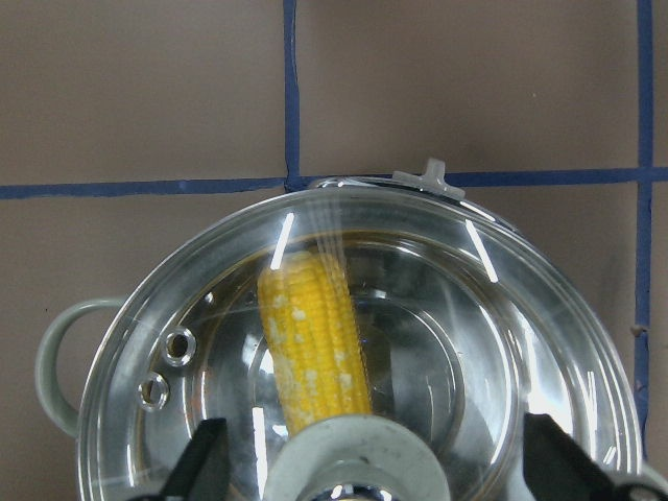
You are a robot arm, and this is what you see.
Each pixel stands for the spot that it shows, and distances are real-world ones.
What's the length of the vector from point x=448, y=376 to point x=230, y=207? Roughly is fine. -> ~19cm
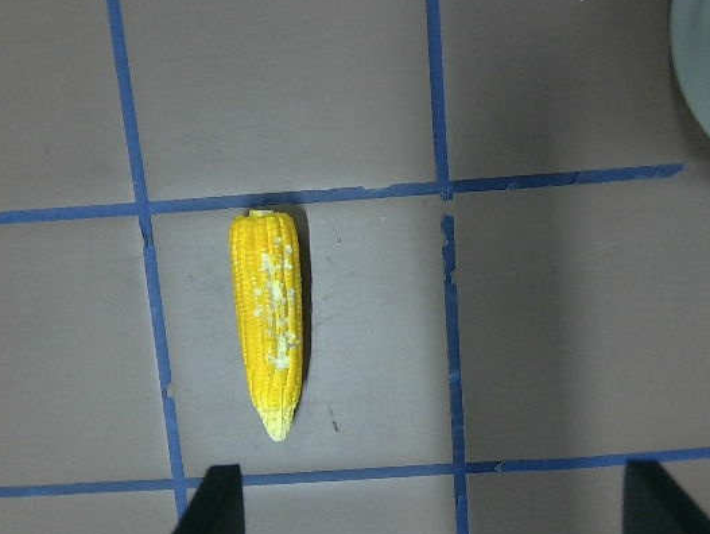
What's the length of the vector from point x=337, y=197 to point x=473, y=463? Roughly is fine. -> ~25cm
